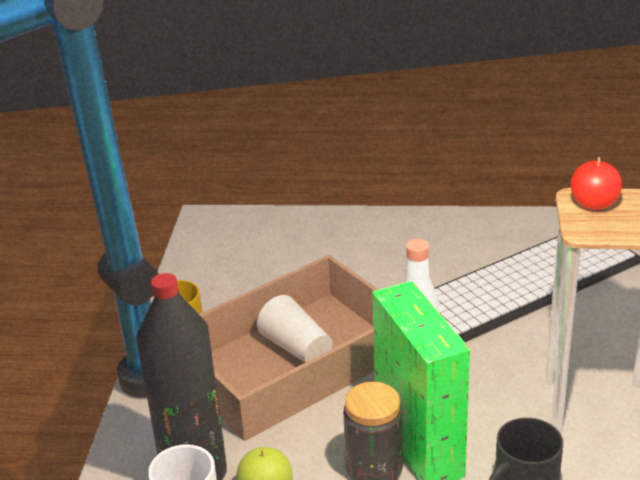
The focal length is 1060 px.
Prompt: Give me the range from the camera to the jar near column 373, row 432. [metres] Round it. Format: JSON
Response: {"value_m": 1.3}

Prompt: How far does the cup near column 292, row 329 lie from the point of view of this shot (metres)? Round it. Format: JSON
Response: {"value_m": 1.6}

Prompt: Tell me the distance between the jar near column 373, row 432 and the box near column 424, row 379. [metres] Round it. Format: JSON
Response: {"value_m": 0.1}

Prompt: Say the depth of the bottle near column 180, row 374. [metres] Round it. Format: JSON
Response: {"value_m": 1.3}

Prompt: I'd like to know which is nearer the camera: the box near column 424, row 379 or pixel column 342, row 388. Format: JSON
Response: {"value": "box near column 424, row 379"}

